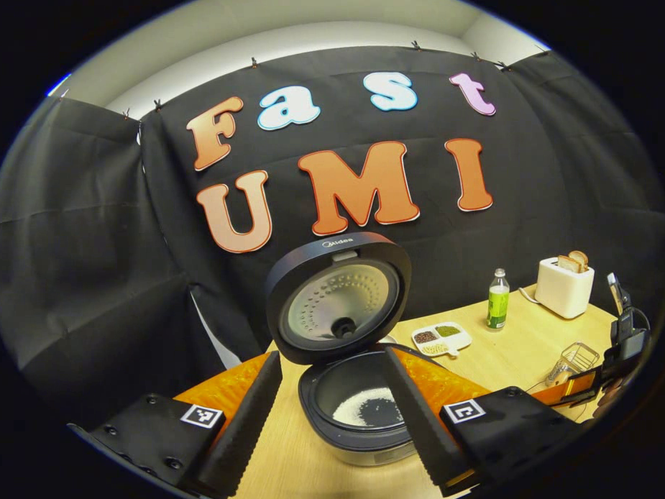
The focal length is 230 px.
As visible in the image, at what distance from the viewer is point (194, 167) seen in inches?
28.76

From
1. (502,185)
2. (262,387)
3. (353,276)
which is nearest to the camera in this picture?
(262,387)

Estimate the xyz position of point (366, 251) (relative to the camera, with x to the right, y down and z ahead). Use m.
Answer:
(0.041, 0.002, 0.273)

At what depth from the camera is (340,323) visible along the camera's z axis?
0.358 meters

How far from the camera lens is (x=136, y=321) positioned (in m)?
0.510

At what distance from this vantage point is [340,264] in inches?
10.98

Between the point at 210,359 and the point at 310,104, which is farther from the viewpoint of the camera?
the point at 210,359

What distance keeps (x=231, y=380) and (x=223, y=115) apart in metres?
0.972

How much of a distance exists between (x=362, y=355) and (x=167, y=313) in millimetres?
747

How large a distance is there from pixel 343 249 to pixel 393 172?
1.666 ft

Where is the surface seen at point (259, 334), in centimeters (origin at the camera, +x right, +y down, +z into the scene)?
(-34.3, 45.8, 98.2)

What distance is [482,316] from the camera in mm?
607

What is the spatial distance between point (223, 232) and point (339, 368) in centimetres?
66.2

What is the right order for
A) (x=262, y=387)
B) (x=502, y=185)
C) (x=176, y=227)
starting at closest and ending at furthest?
(x=262, y=387)
(x=502, y=185)
(x=176, y=227)

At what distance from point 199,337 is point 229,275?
37.5cm

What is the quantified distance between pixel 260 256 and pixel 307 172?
0.358 metres

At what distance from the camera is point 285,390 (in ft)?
1.546

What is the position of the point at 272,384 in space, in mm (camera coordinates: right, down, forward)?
(-34, 87, 106)

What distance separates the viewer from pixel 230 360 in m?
0.975

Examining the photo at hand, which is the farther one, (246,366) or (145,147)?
(145,147)

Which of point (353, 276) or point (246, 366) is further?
point (353, 276)

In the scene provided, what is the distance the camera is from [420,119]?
2.035 ft

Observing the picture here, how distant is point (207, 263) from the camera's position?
85.1cm
